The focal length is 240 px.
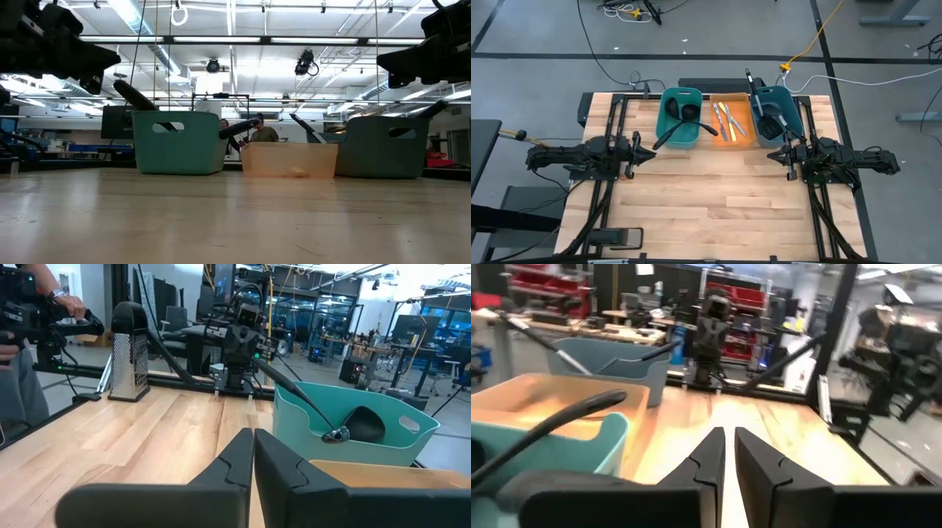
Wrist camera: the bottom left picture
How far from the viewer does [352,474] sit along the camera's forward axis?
342 millimetres

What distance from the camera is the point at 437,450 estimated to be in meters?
2.602

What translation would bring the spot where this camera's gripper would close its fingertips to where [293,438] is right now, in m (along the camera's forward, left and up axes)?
(0.304, -0.095, -0.052)

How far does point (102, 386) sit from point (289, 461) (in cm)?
70.9

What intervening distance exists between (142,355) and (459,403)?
20.311ft

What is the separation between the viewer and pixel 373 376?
502.9 cm

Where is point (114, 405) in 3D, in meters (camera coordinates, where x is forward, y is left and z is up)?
(0.586, 0.294, -0.019)

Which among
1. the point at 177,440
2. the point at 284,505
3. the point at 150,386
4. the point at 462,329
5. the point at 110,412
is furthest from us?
the point at 462,329

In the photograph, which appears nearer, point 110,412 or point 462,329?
point 110,412

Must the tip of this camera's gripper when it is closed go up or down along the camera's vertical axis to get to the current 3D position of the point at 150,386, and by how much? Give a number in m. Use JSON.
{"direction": "up", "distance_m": 0.055}

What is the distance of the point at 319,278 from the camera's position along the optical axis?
5692 mm

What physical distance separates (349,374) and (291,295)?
8.062ft

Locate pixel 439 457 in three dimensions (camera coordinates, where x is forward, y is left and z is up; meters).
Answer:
(2.435, -2.130, -0.627)

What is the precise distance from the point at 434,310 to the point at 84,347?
24.012 ft

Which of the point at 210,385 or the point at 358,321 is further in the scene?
the point at 358,321

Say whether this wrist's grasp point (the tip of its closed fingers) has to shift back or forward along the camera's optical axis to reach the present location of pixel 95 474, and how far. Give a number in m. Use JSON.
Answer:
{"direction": "forward", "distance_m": 0.236}

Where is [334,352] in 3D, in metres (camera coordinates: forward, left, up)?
(6.240, -2.668, 1.193)

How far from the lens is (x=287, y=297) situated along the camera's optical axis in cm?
604.4

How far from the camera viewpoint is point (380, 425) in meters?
0.524

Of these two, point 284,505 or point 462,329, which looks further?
point 462,329

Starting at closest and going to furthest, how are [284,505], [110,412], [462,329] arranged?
[284,505] < [110,412] < [462,329]

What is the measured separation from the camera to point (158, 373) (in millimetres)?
829

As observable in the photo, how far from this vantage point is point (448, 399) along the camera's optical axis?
461.4 centimetres

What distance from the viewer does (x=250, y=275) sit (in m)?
1.380

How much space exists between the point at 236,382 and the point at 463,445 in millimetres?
3475

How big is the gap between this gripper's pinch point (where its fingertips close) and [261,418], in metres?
0.518

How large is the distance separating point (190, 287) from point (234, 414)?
568.5 cm
